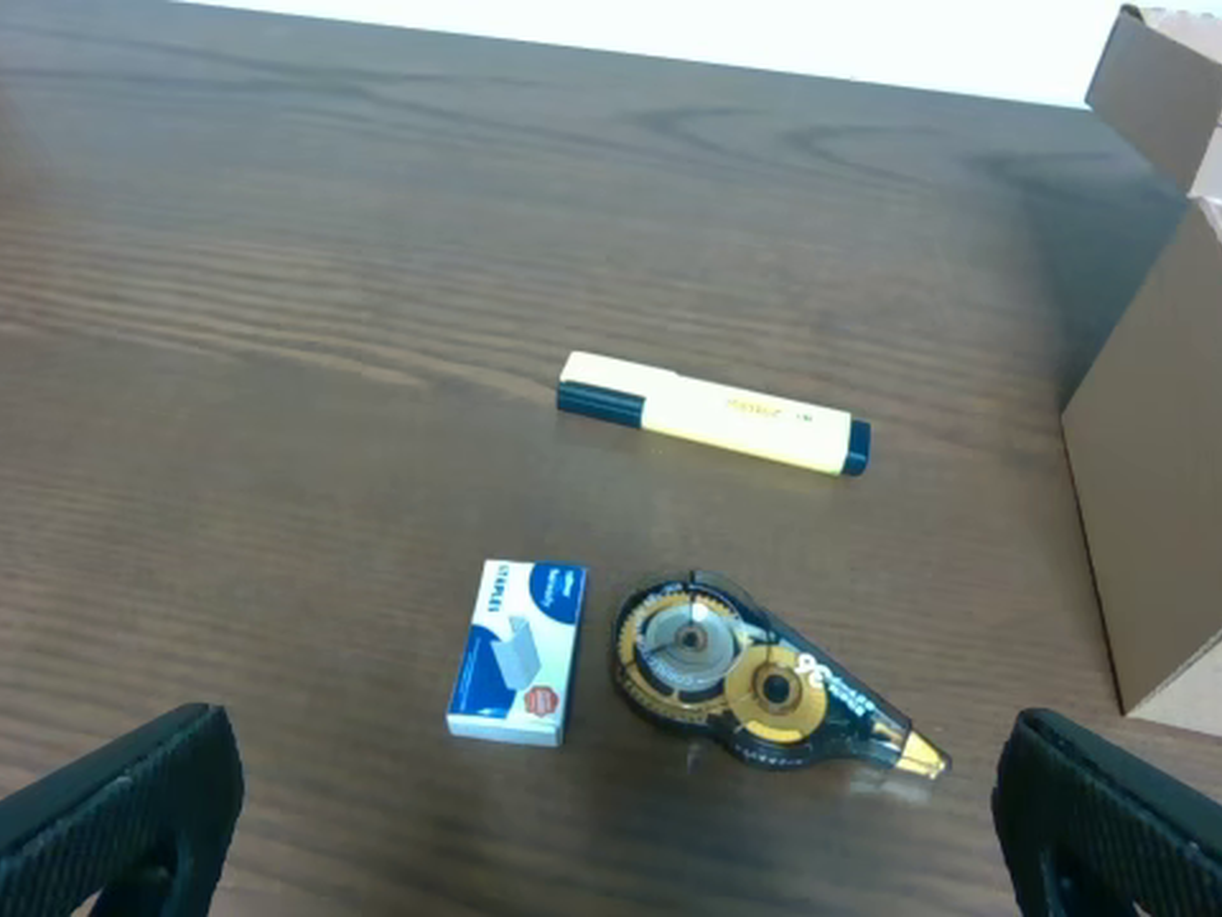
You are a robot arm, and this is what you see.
open gripper how much for the highlighter @ [800, 434], in inches?
Approx. 0.9 in.
